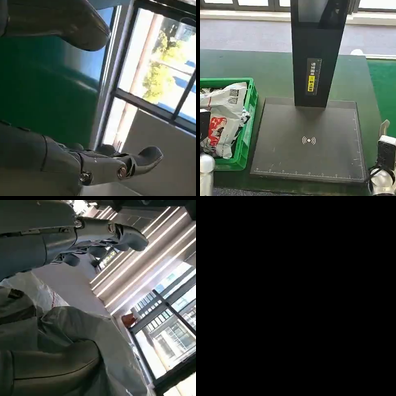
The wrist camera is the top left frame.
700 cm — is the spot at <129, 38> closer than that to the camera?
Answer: Yes
